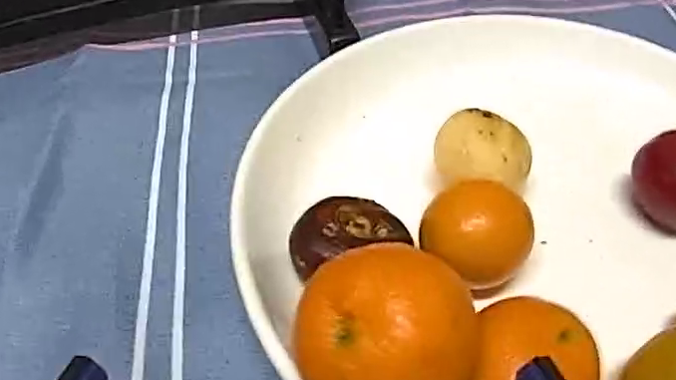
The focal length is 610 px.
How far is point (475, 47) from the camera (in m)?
0.28
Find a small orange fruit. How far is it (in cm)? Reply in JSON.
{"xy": [478, 224], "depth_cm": 18.7}
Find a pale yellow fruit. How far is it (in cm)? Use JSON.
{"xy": [478, 144], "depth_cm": 21.4}
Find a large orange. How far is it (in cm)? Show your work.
Pixel: (384, 328)
Endpoints: (296, 361), (474, 311)
Span in the image = √((474 - 296)² + (361 - 311)²) = 185 px
Physical span ≈ 4.3 cm
Depth = focal length · physical span / span in the image = 610 · 4.3 / 185 = 14.2 cm
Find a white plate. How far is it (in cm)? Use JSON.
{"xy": [588, 94], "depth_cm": 27.1}
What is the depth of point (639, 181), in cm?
21.5
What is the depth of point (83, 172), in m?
0.27
